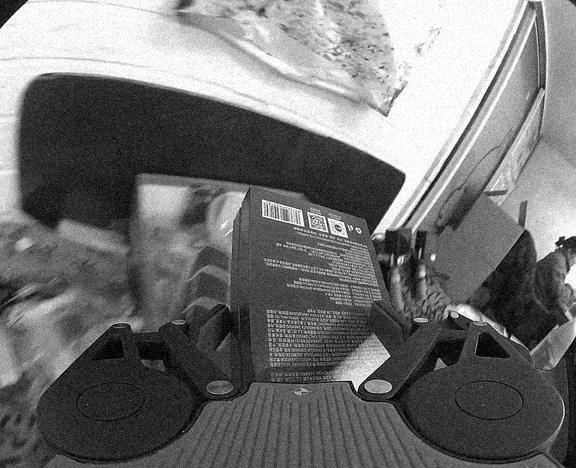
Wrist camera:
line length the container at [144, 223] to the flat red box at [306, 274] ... 0.208m
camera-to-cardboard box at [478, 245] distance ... 1.184m
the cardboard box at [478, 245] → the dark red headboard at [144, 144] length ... 1.456m
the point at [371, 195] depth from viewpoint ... 0.678m
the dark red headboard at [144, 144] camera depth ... 0.298m
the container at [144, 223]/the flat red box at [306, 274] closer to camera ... the flat red box
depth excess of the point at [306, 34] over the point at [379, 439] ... 0.248m
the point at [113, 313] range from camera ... 0.228m
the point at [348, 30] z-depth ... 0.299m
